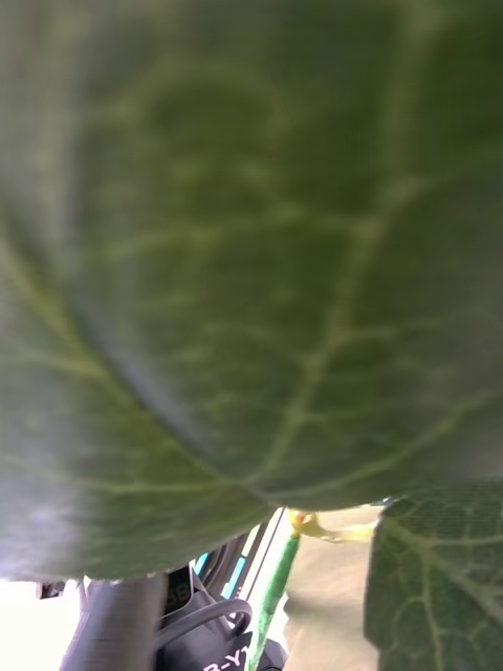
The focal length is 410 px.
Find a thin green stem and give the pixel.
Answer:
[275, 587]

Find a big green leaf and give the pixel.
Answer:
(253,262)

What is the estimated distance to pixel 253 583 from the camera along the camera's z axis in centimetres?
168.3
